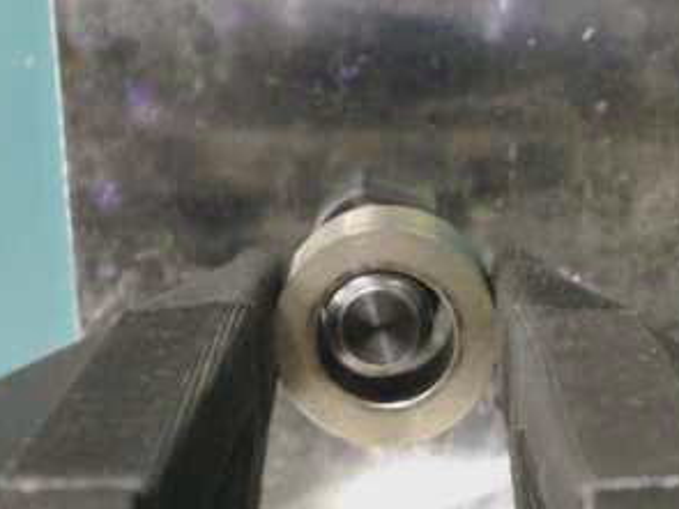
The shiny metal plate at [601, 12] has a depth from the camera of 205 millimeters.
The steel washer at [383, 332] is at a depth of 154 millimeters.
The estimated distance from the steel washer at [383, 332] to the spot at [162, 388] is 47 millimeters.
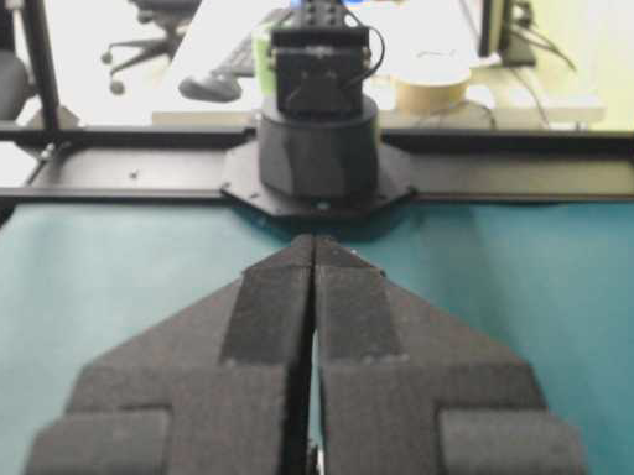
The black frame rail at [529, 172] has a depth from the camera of 761 millimeters.
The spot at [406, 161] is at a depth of 733 millimeters.
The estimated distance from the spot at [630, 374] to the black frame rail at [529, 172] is 301 millimeters.
